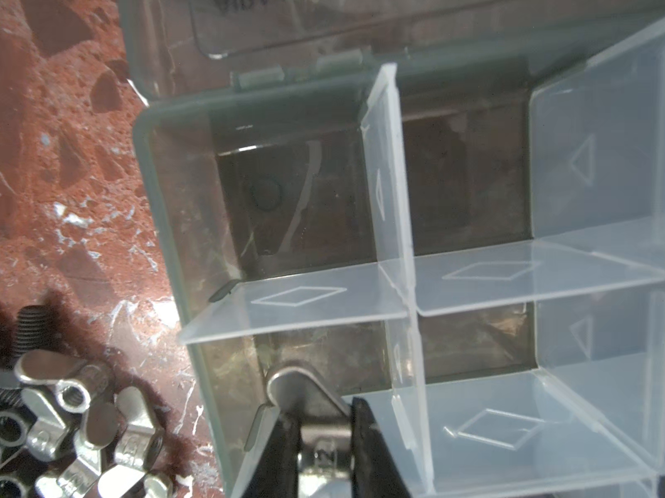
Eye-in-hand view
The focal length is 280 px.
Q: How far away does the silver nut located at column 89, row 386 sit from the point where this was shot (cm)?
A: roughly 14.1 cm
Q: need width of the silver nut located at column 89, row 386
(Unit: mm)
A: roughly 15 mm
